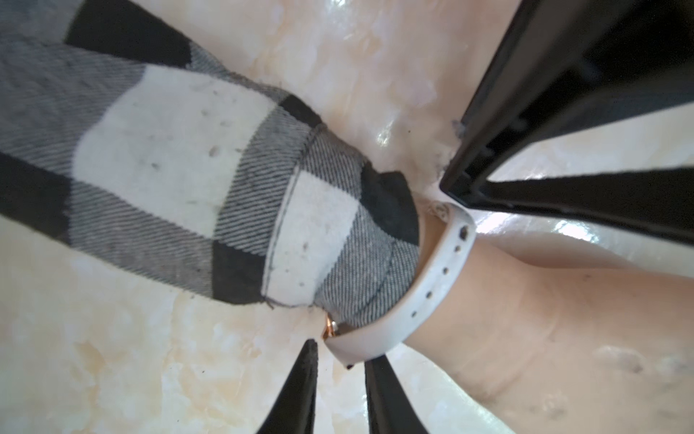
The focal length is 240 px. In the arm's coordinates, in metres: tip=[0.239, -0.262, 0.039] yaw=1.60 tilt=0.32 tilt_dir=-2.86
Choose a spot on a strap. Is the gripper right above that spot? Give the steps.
Strap: at (367, 342)
Going straight down, the gripper lands at: (348, 311)
Offset right in the image ≈ 0.009 m
Offset up in the image ≈ 0.018 m, ignoring height (the point only appears below the landing spot because of the viewpoint)
Image right, in the arm's axes = (cos(yaw), sin(yaw)) = (cos(1.60), sin(1.60)) = (-0.029, 1.000)
Image up, in the arm's axes = (-sin(yaw), cos(yaw)) = (-1.000, -0.029)
Move = offset right × image right + offset up × image up = 0.009 × (-0.029, 1.000) + 0.018 × (-1.000, -0.029) = (-0.018, 0.008) m
Target = tip + move = (0.239, -0.262) + (-0.018, 0.008) = (0.221, -0.254) m
Distance to move = √((-0.018)² + 0.008²) = 0.01970 m
Lined up (within 0.02 m)? 0.01970 < 0.02, so yes
